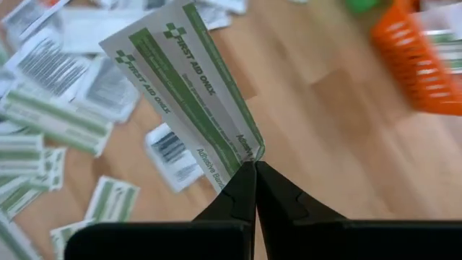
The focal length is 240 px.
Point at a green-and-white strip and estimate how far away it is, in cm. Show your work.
Pixel: (76, 127)
Edge pixels: (47, 135), (61, 102)
Span in pixels = sqrt((61 - 47)^2 + (135 - 102)^2) = 36 px
Actual span: about 3.0 cm
Distance = focal length * actual span / span in pixels = 240 * 3.0 / 36 = 20.0 cm
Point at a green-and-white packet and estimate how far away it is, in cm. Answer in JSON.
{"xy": [162, 50], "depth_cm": 9.5}
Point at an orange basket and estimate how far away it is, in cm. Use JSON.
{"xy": [429, 84], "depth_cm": 18.9}
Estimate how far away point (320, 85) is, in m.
0.217
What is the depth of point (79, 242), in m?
0.036
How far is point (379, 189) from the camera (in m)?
0.216
